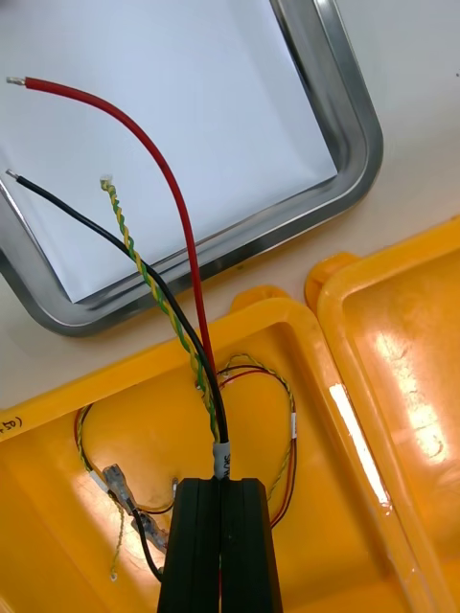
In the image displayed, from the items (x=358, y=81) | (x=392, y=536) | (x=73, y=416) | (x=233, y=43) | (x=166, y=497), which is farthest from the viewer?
(x=166, y=497)

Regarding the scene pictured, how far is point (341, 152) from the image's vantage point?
0.248 metres

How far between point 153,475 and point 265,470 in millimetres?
97

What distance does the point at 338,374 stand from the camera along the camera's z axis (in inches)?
9.08

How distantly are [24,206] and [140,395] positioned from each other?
16.5 cm

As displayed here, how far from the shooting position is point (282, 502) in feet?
1.093

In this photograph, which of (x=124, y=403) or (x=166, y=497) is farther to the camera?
(x=166, y=497)

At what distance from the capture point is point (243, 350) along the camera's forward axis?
11.61 inches

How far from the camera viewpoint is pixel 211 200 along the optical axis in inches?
10.41

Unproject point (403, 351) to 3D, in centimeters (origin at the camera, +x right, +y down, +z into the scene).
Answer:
(14.3, 3.6, 29.6)

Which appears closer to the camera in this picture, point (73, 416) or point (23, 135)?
point (23, 135)

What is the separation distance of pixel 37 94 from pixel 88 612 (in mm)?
439

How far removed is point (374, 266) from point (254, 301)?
0.295ft

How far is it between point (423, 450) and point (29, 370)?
13.21 inches

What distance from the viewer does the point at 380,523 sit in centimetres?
26.1

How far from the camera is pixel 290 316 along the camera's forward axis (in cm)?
22.0

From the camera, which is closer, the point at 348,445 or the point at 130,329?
the point at 348,445

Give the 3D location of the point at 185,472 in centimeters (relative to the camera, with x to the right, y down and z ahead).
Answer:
(-3.1, 14.3, 32.4)

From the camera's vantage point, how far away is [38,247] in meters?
0.272

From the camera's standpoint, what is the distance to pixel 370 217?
27.0cm

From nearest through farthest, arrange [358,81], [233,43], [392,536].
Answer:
[358,81], [233,43], [392,536]

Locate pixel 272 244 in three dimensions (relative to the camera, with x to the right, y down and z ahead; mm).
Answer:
(33, -40, 246)

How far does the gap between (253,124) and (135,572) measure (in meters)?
0.400
